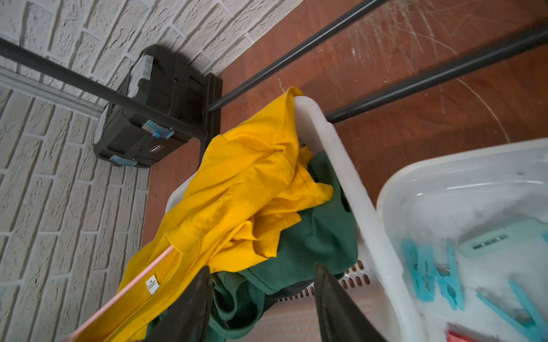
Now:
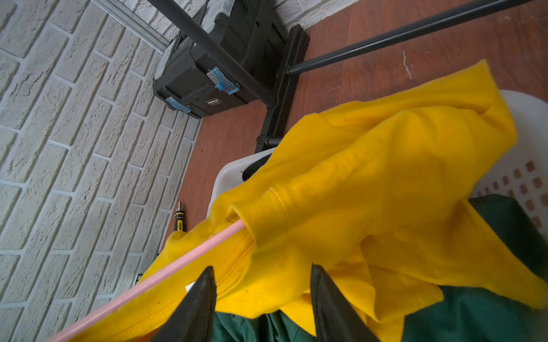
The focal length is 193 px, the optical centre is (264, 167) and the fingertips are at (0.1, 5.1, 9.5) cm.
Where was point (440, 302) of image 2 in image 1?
[300, 222]
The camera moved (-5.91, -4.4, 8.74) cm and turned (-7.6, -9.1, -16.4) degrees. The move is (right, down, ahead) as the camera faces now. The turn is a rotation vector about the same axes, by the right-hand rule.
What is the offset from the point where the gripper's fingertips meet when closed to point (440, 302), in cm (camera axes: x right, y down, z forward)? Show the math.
Same point in image 1: (300, 222)
Lens distortion: small
Corrected for the turn = (300, 222) rotated by (7.6, 9.1, 16.4) degrees = (317, 209)
Disparity in x = 317 - 440 = -123 px
Pixels from centre = 317 - 264 = 53 px
Depth = (focal length · move right - pixels from centre · move ahead) / disparity = (193 · (-5.91) - 53 · 8.74) / (-123) = (-1140.63 - 463.22) / (-123) = -1603.85 / (-123) = 13.0 cm
Right of the camera ≈ 11.9 cm
Down from the camera ≈ 8.5 cm
Offset = (right, down, depth) - fingertips = (11.9, 8.5, 13.0) - (0.1, 5.1, 9.5) = (11.8, 3.4, 3.5) cm
Is that point where the fingertips would close? no
